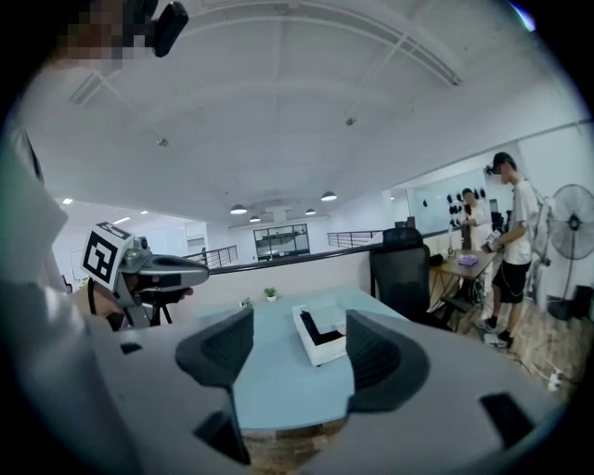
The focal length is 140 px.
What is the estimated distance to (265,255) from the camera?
752.2 cm

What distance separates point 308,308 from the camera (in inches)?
23.46

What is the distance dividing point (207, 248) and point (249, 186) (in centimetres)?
302.1

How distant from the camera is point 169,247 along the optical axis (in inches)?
175.42

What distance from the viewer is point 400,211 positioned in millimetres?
4543

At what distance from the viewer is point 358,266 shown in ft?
3.597

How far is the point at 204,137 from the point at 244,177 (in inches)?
83.74

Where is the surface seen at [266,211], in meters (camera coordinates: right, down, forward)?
(-1.603, -1.382, 6.894)

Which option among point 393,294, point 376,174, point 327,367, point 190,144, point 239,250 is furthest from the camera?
point 239,250

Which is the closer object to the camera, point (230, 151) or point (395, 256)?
point (395, 256)

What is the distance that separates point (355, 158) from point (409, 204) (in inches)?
101.39

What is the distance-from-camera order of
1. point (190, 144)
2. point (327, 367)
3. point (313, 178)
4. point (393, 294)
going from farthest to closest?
point (313, 178), point (190, 144), point (393, 294), point (327, 367)

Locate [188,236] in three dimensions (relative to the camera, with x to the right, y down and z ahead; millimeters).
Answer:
(-4624, -96, 5024)

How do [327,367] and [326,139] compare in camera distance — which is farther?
[326,139]

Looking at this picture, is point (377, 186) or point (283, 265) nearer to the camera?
point (283, 265)

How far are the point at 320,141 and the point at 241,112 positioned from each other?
2.163 metres

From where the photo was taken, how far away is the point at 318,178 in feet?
18.125

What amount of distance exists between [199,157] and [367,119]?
14.095 ft

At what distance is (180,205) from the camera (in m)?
3.494

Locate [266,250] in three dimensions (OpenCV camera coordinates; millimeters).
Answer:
(-1740, 692, 7539)

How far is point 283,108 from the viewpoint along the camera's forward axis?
7.044ft

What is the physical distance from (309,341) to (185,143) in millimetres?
4084

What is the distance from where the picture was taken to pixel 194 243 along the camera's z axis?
5107 mm
